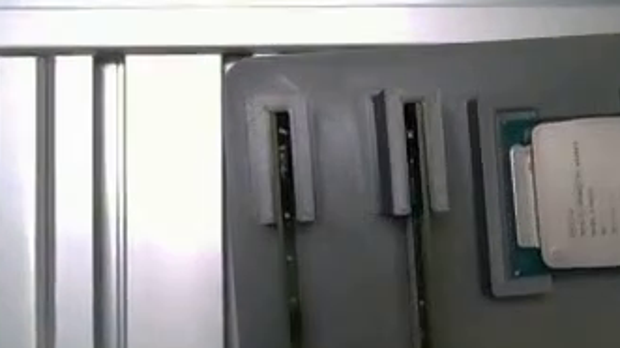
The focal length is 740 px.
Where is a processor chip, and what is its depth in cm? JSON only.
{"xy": [605, 214], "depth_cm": 20.7}
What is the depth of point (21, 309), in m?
0.226
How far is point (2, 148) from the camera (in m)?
0.228
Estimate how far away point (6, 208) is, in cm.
22.7
